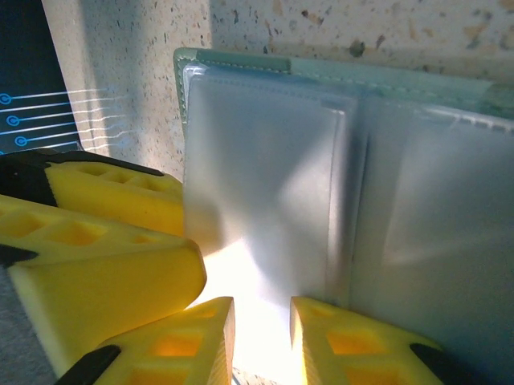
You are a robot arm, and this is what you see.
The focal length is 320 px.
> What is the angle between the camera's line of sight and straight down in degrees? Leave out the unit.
59
